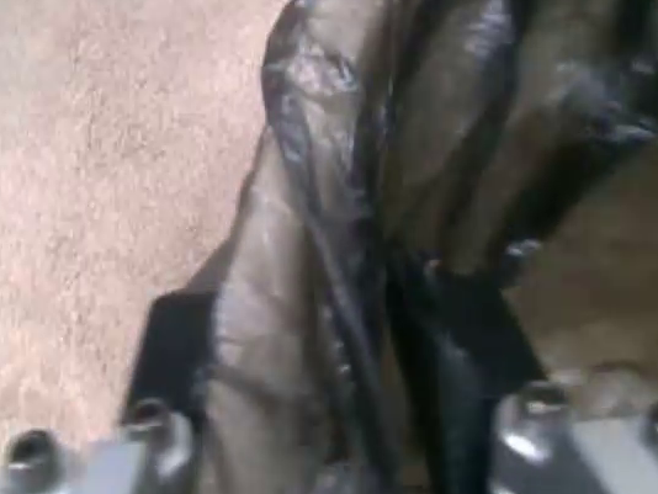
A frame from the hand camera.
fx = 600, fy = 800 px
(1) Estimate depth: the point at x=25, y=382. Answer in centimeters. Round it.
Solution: around 32 cm
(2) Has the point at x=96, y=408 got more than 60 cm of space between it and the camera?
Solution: no
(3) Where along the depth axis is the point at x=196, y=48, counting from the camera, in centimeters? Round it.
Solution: around 41 cm
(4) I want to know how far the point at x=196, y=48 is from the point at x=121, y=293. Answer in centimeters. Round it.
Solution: around 14 cm
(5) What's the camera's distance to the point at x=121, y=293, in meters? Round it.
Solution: around 0.35 m
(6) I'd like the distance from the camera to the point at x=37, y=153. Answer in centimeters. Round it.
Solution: around 37 cm
